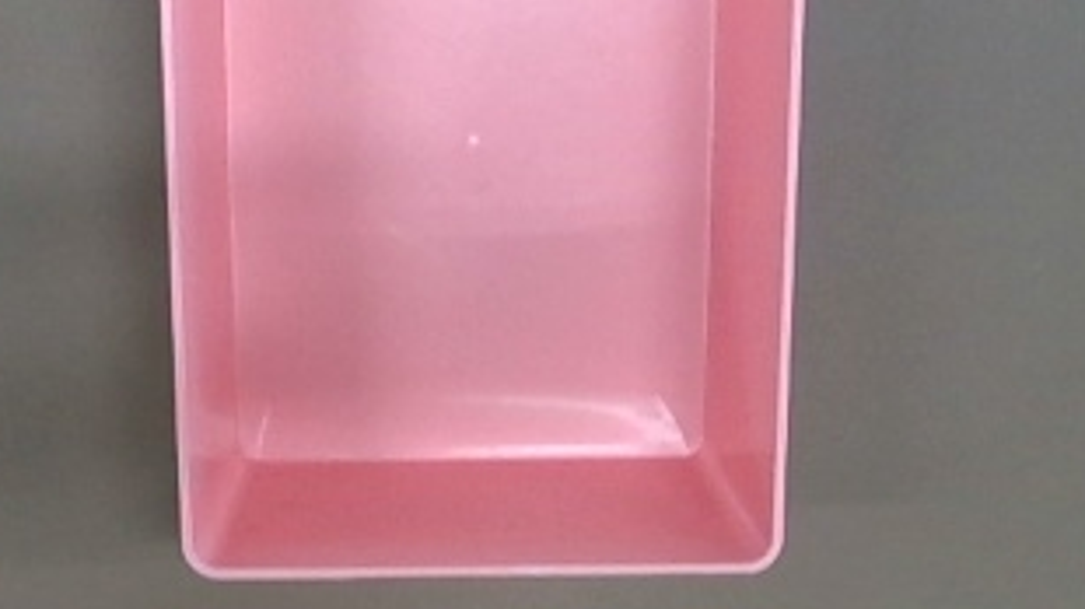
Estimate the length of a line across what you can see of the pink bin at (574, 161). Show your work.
Physical span ≈ 24.4 cm
Opposite edges: (170, 166), (796, 159)
Span in the image = √((796 − 170)² + (166 − 159)²) = 626 px
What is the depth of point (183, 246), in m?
0.536
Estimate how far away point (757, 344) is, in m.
0.560
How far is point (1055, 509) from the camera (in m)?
0.643
